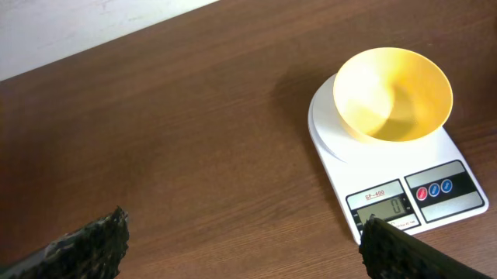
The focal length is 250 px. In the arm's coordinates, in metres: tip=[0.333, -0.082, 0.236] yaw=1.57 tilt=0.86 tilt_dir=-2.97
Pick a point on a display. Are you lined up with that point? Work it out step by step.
Display: at (389, 208)
Going straight down, the gripper lands at: (284, 239)
Error right in the image ≈ 0.125 m
Error up in the image ≈ 0.034 m
Image right, in the arm's axes = (cos(yaw), sin(yaw)) = (cos(1.57), sin(1.57)) = (0.001, 1.000)
Image up, in the arm's axes = (-sin(yaw), cos(yaw)) = (-1.000, 0.001)
Move = error right · image right + error up · image up = 0.125 · (0.001, 1.000) + 0.034 · (-1.000, 0.001) = (-0.034, 0.125) m
Target = tip + move = (0.333, -0.082) + (-0.034, 0.125) = (0.299, 0.043) m
Distance to move = √((-0.034)² + 0.125²) = 0.130 m
Lined up (within 0.02 m)? 0.130 ≥ 0.02, so no
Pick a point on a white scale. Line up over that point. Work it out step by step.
White scale: at (406, 182)
Going straight down, the gripper lands at: (284, 239)
Error right in the image ≈ 0.148 m
Error up in the image ≈ 0.064 m
Image right, in the arm's axes = (cos(yaw), sin(yaw)) = (cos(1.57), sin(1.57)) = (0.001, 1.000)
Image up, in the arm's axes = (-sin(yaw), cos(yaw)) = (-1.000, 0.001)
Move = error right · image right + error up · image up = 0.148 · (0.001, 1.000) + 0.064 · (-1.000, 0.001) = (-0.064, 0.148) m
Target = tip + move = (0.333, -0.082) + (-0.064, 0.148) = (0.269, 0.066) m
Distance to move = √((-0.064)² + 0.148²) = 0.161 m
Lined up already (within 0.02 m)? 0.161 ≥ 0.02, so no
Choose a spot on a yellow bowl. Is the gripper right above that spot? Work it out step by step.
Yellow bowl: at (392, 91)
Going straight down, the gripper lands at: (284, 239)
Error right in the image ≈ 0.146 m
Error up in the image ≈ 0.175 m
Image right, in the arm's axes = (cos(yaw), sin(yaw)) = (cos(1.57), sin(1.57)) = (0.001, 1.000)
Image up, in the arm's axes = (-sin(yaw), cos(yaw)) = (-1.000, 0.001)
Move = error right · image right + error up · image up = 0.146 · (0.001, 1.000) + 0.175 · (-1.000, 0.001) = (-0.175, 0.146) m
Target = tip + move = (0.333, -0.082) + (-0.175, 0.146) = (0.158, 0.064) m
Distance to move = √((-0.175)² + 0.146²) = 0.228 m
Lined up (within 0.02 m)? 0.228 ≥ 0.02, so no
